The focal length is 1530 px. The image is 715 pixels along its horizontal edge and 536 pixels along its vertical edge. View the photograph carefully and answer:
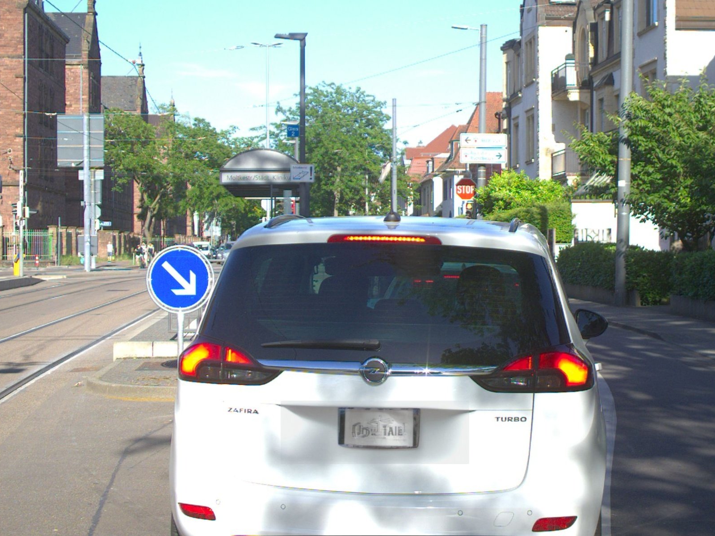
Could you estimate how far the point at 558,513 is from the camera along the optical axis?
6115 millimetres

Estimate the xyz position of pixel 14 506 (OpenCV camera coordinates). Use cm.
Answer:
(-198, 137, 886)

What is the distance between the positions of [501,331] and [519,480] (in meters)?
0.57

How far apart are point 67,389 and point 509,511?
399 inches

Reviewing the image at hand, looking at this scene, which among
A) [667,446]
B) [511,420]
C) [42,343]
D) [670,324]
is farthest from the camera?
[670,324]

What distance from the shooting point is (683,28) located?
49.4 m

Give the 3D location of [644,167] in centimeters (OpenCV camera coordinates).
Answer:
(651, -226, 3470)

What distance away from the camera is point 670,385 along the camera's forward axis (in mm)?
16774

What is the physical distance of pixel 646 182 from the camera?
34973mm

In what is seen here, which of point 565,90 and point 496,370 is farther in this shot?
point 565,90

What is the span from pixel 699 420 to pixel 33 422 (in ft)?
19.1

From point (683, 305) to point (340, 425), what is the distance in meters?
28.6

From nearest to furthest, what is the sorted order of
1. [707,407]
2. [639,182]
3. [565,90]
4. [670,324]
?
[707,407] → [670,324] → [639,182] → [565,90]

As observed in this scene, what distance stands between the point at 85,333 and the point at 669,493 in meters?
16.7

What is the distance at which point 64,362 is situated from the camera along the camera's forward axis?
62.6ft

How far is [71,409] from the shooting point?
14.0m

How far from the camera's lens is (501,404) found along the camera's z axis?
19.0 ft

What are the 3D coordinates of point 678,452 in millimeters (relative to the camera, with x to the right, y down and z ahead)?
(2451, 1402, 11678)

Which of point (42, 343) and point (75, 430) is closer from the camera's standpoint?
point (75, 430)

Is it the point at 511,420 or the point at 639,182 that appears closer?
the point at 511,420

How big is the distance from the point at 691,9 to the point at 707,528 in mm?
42978

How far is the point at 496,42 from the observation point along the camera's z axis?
59194mm

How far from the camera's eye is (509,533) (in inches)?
225
